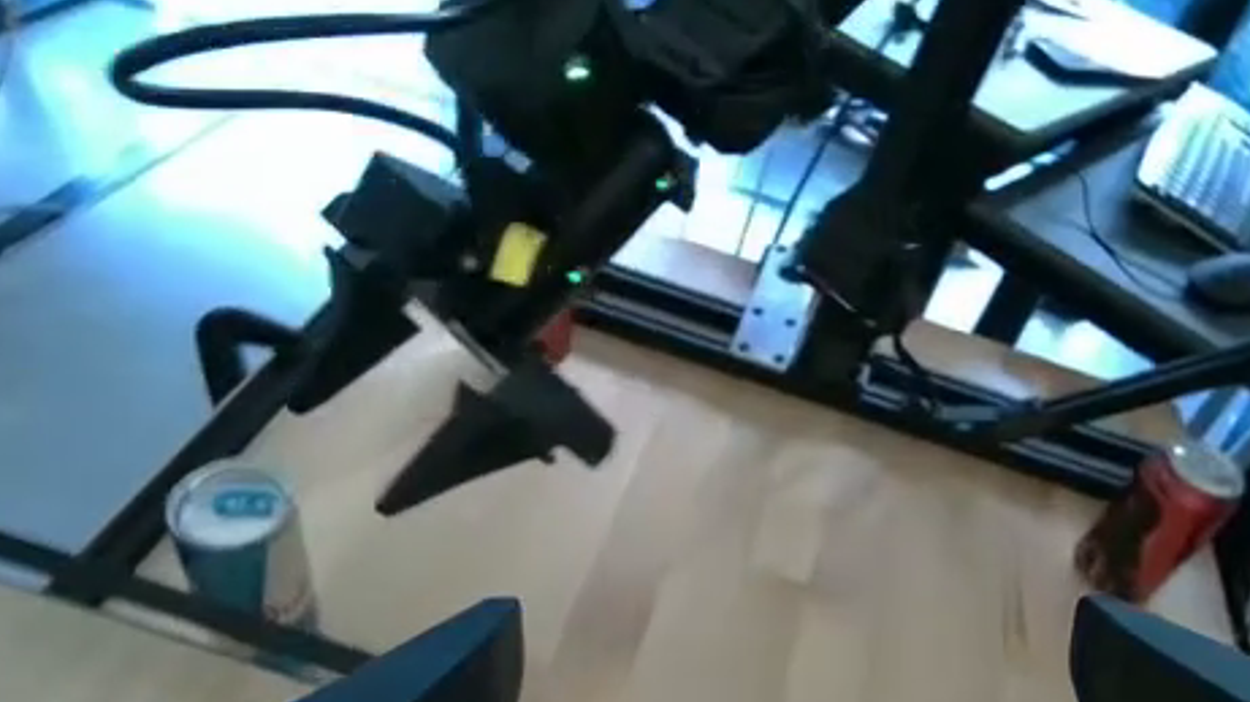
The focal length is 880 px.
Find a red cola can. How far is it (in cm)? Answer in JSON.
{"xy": [1153, 527], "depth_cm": 60.9}
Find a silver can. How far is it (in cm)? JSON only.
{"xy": [231, 516], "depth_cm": 38.4}
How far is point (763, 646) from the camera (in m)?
0.564
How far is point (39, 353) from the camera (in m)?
1.658
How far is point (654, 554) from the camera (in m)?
0.594
